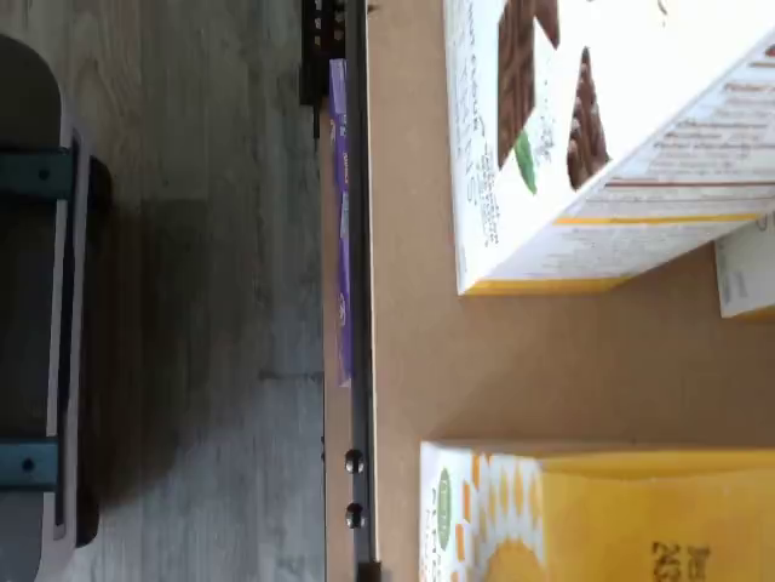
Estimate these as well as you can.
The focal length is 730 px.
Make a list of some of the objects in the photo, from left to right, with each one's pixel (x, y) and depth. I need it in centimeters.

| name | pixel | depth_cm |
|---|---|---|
| gray plastic cart | [51, 184] | 59.8 |
| purple box | [337, 67] | 72.6 |
| white cardboard box | [596, 144] | 12.7 |
| yellow cardboard box | [682, 515] | 10.7 |
| white cardboard box | [745, 257] | 24.1 |

